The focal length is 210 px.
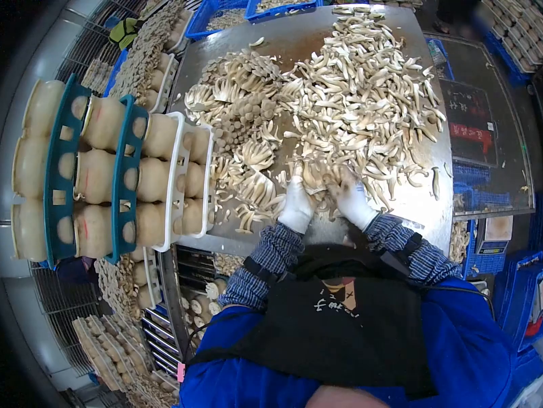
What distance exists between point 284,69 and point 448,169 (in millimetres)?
725

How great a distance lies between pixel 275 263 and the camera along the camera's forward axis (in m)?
0.410

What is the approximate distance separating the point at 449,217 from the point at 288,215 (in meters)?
0.545

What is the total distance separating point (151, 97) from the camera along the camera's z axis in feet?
2.995

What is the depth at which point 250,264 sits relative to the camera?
427mm

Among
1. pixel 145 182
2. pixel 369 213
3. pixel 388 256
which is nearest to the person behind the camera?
pixel 388 256

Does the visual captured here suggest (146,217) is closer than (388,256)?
No

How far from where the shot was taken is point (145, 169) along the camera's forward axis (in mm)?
488

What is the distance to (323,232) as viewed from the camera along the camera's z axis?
0.662 meters

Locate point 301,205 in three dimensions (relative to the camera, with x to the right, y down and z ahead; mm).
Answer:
(65, 4, 441)

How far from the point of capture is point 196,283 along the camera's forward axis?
1722 mm

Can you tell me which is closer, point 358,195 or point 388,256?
point 388,256

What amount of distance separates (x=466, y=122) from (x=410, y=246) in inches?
27.68

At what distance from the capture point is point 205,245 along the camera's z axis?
83.1cm

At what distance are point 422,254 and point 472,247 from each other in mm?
954

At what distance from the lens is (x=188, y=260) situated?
1633 mm

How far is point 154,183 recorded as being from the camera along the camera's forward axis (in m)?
0.520

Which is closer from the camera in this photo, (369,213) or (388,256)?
(388,256)

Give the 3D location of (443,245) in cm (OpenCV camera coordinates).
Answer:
(56.1, 14.0, 50.0)

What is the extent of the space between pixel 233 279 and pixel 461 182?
1.100 m

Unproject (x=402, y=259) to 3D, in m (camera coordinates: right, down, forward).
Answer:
(0.249, 0.108, 0.332)

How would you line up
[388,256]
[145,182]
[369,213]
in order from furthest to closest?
[145,182], [369,213], [388,256]

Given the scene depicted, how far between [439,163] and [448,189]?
0.302ft
